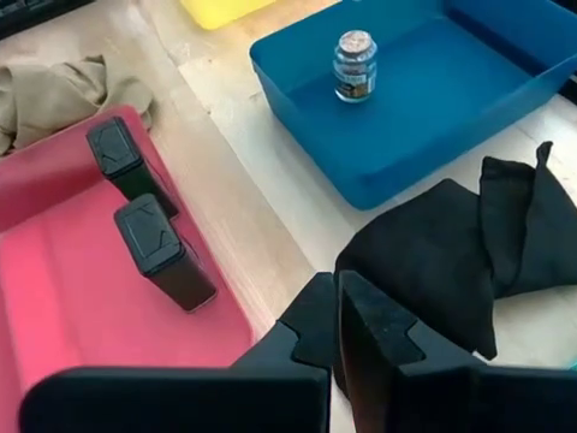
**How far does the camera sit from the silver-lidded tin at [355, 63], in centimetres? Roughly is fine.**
36

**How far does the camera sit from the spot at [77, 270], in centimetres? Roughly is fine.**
34

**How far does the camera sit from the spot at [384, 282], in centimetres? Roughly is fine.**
26

